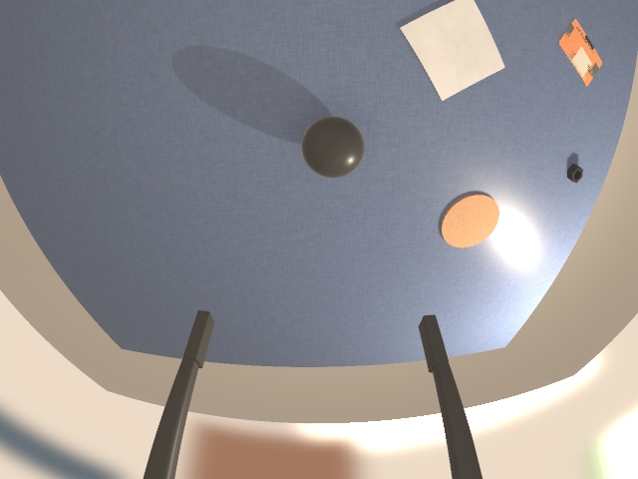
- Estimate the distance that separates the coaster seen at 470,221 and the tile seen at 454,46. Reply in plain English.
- My estimate is 25 cm.
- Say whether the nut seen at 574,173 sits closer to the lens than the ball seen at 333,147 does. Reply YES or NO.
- NO
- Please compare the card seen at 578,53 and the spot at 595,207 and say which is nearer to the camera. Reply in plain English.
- It looks like the card seen at 578,53 is nearer.
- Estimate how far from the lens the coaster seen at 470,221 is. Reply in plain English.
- It's 38 cm away.
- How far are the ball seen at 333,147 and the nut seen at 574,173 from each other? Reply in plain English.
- Best guess: 38 cm.
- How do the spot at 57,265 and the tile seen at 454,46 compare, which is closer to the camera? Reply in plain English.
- The closer one is the tile seen at 454,46.
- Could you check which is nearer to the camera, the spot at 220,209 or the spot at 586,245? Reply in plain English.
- The spot at 220,209 is closer.
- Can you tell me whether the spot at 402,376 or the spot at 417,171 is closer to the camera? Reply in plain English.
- the spot at 417,171
